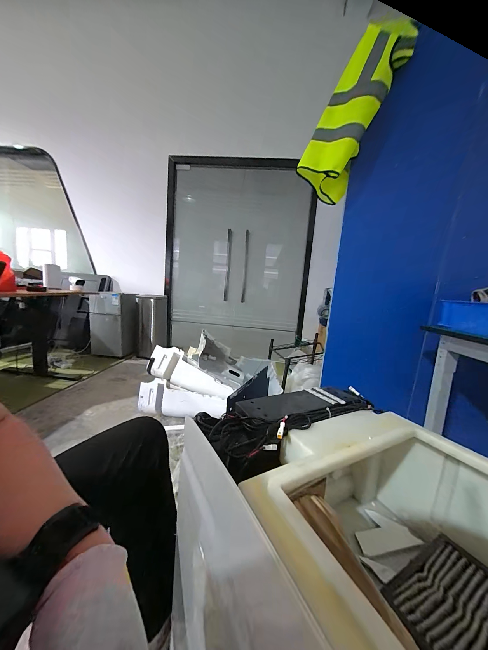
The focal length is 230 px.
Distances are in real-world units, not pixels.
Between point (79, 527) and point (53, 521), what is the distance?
25mm

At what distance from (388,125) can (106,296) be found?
238.7cm

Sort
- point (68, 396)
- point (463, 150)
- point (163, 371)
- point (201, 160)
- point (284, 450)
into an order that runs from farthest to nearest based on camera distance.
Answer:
point (201, 160)
point (68, 396)
point (163, 371)
point (463, 150)
point (284, 450)

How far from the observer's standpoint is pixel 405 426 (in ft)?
1.360

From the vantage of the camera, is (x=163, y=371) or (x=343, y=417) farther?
(x=163, y=371)

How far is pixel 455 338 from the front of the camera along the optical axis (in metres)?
0.750

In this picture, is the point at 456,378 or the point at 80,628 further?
the point at 456,378

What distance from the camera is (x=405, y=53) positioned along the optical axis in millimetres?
721

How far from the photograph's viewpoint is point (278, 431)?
360mm

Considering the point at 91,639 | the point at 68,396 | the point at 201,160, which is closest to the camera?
the point at 91,639

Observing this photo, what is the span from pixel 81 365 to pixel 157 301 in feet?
3.097

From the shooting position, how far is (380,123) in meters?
0.763

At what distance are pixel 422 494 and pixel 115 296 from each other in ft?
8.265

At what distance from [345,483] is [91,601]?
50.3cm

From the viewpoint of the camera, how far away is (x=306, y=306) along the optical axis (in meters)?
2.741

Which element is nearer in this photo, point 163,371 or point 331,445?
point 331,445

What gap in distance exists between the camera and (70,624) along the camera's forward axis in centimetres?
15.0

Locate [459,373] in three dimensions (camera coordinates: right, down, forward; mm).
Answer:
(735, 165, 769)

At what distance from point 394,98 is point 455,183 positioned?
0.393 meters

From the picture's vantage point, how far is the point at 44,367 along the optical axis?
6.257 feet

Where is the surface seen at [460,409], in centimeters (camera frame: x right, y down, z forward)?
(74.7, 29.1, 77.6)

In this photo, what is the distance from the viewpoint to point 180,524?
0.419 metres

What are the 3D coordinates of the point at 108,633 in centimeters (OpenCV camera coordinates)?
(-9.1, 20.7, 15.2)
